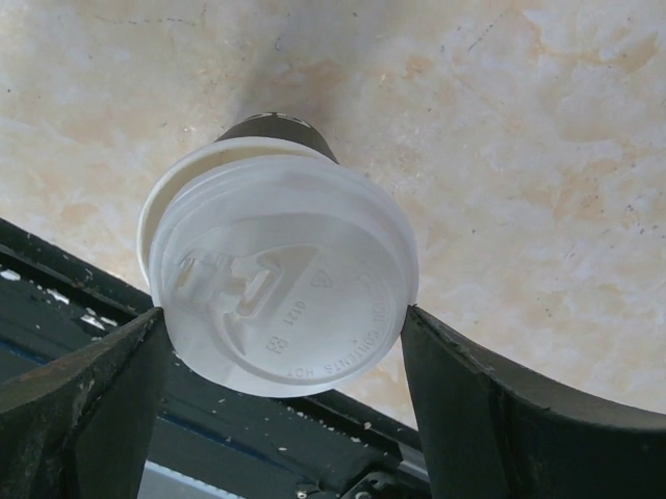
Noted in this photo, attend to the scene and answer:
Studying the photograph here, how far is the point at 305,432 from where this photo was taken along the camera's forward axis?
362 mm

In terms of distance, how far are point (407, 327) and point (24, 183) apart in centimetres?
24.1

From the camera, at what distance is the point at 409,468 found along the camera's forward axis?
1.281 ft

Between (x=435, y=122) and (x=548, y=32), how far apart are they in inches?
2.67

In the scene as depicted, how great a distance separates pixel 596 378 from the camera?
353 millimetres

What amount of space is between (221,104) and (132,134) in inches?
2.10

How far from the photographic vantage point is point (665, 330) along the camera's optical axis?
33.3 centimetres

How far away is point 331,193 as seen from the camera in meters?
0.13

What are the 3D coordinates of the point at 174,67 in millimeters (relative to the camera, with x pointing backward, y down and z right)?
(-228, -95, -83)

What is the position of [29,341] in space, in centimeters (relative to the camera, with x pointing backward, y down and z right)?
(-30.3, 6.6, -21.7)

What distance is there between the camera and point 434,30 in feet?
0.75

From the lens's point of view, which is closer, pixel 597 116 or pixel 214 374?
pixel 214 374

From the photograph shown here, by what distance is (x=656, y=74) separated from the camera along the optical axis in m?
0.25

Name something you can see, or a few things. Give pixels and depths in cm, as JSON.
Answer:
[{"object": "white dome lid", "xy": [285, 277], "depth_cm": 13.4}]

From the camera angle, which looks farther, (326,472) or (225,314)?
(326,472)

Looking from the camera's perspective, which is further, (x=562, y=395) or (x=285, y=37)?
(x=285, y=37)

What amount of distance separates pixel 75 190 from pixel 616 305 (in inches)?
14.15

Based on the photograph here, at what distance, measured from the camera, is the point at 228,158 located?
5.53 inches
